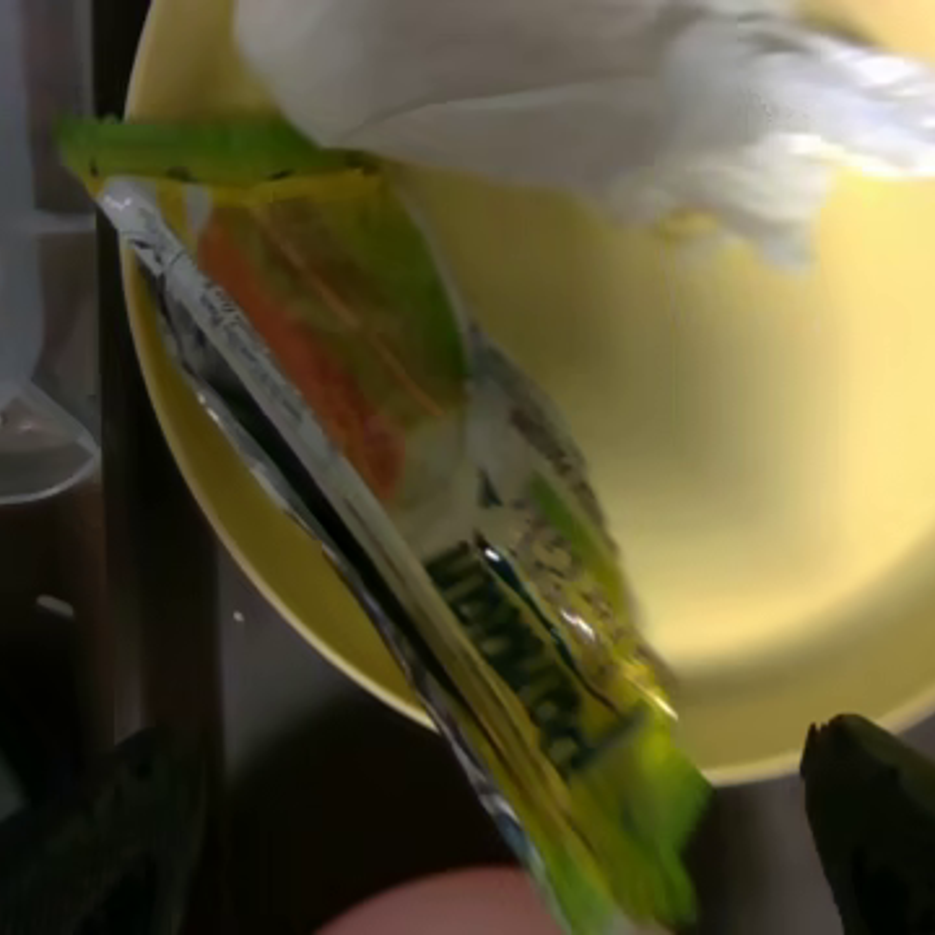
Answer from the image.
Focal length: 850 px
- lateral correction for the plate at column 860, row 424: right
- Hand cam up/down from the tool axis for the green-yellow wrapper: up
- lens-to-plate distance (inches): 7
- axial distance tip to the green-yellow wrapper (inches): 2
